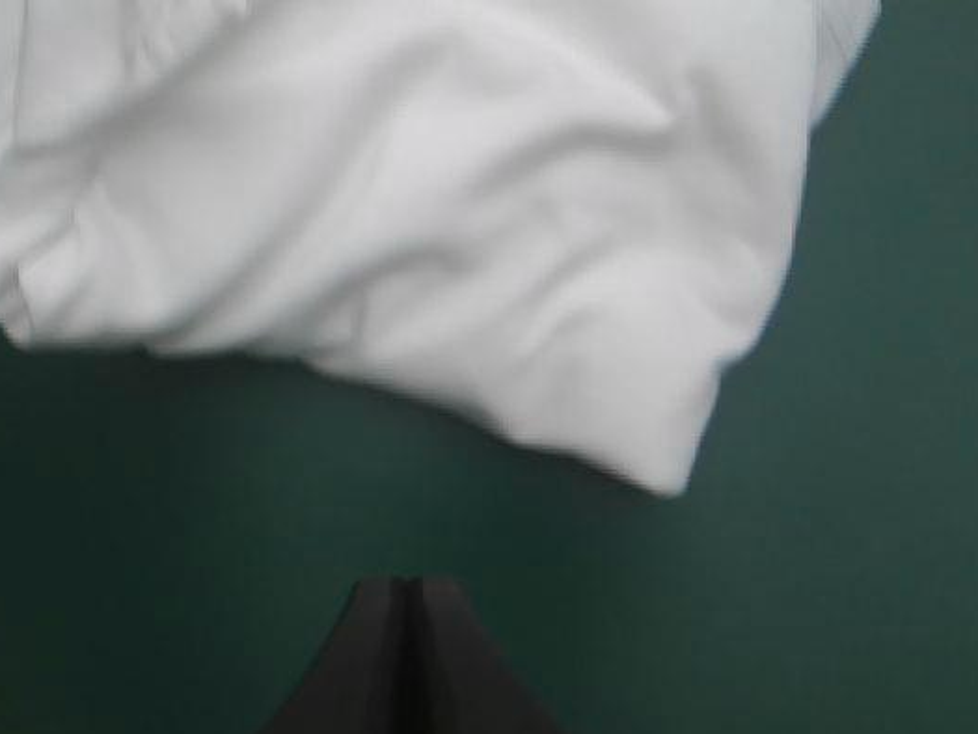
Question: gripper-frame offset to the cloth at (602,203)? (Unit: m) Return JSON. Use signs: + is right and down and forward.
Answer: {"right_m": 0.056, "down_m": -0.035, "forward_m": 0.154}

